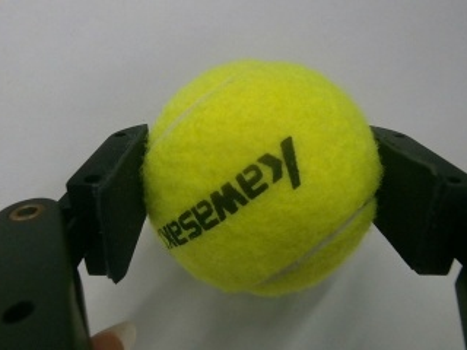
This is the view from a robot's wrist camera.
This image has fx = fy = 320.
The real width of the yellow tennis ball is roughly 2.6 in.
The yellow tennis ball is at a depth of 3.0 in.
